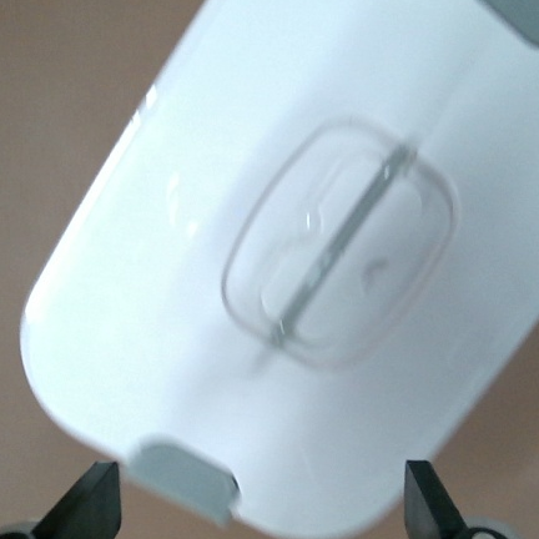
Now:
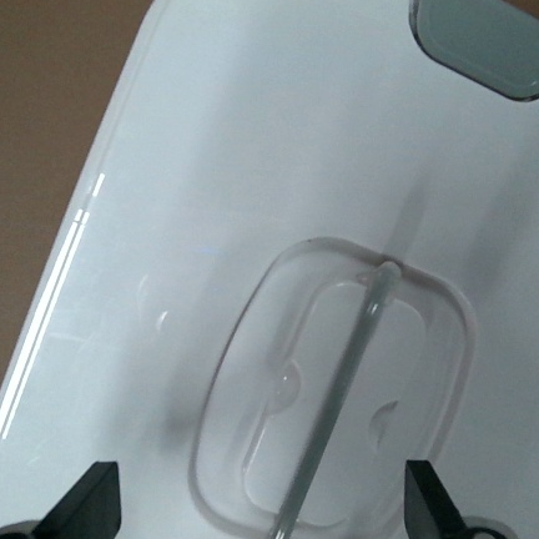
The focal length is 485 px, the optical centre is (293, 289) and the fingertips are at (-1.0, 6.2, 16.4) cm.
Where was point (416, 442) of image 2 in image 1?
[394, 296]
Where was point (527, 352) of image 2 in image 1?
[493, 246]
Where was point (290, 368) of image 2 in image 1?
[314, 214]
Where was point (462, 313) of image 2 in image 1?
[452, 203]
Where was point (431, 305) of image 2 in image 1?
[430, 190]
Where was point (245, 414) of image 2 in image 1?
[271, 243]
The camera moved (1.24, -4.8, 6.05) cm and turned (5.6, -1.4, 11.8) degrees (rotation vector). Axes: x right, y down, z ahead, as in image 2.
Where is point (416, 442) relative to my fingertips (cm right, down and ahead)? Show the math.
In image 1: (394, 296)
Lens distortion: small
Without the rotation = (394, 296) rotated by (-5.6, 1.4, -11.8) degrees = (411, 321)
Disparity in y = 321 - 442 = -121 px
Pixels from centre = 321 - 289 = 32 px
Depth = (focal length * move down - pixels from centre * move ahead) / disparity = (485 * (-4.8) - 32 * 6.05) / (-121) = (-2328 - 193.6) / (-121) = -2521.6 / (-121) = 20.8 cm
Right of the camera = (x - centre x) * depth / focal length = (416 - 293) * 20.8 / 485 = 5.3 cm
Down from the camera = (y - centre y) * depth / focal length = (442 - 289) * 20.8 / 485 = 6.6 cm
Offset = (right, down, depth) - fingertips = (5.3, 6.6, 20.8) - (-1.0, 6.2, 16.4) = (6.3, 0.4, 4.4) cm
Between the fingers? no
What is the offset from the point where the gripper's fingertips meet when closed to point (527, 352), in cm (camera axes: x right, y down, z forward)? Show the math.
In image 1: (493, 246)
Lens distortion: small
Without the rotation = (493, 246) rotated by (-5.6, 1.4, -11.8) degrees = (497, 252)
Disparity in y = 252 - 352 = -100 px
Pixels from centre = 252 - 289 = -37 px
Depth = (focal length * move down - pixels from centre * move ahead) / disparity = (485 * (-4.8) - (-37) * 6.05) / (-100) = (-2328 - (-223.85)) / (-100) = -2104.15 / (-100) = 21.0 cm
Right of the camera = (x - centre x) * depth / focal length = (527 - 293) * 21.0 / 485 = 10.1 cm
Down from the camera = (y - centre y) * depth / focal length = (352 - 289) * 21.0 / 485 = 2.7 cm
Offset = (right, down, depth) - fingertips = (10.1, 2.7, 21.0) - (-1.0, 6.2, 16.4) = (11.1, -3.5, 4.6) cm
Between the fingers? no
